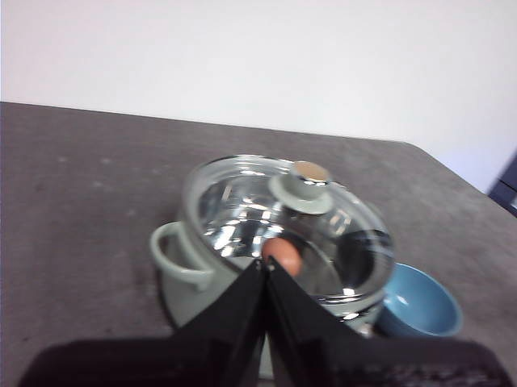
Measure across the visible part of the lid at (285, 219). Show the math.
True size ≈ 23.6 cm
Endpoints: (185, 186), (392, 255)
Size in the image = √((392 - 185)² + (255 - 186)²) = 218 px
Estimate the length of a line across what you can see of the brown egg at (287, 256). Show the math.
True size ≈ 5.3 cm
Endpoints: (264, 242), (301, 265)
Size in the image = √((301 - 264)² + (265 - 242)²) = 44 px
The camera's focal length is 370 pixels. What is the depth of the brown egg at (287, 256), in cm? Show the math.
Depth = focal length · true size / size in the image = 370 · 5.3 / 44 = 44.6 cm
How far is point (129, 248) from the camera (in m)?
0.477
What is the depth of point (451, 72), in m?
1.108
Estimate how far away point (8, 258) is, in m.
0.412
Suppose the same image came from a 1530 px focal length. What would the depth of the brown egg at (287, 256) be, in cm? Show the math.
Depth = focal length · true size / size in the image = 1530 · 5.3 / 44 = 184.3 cm
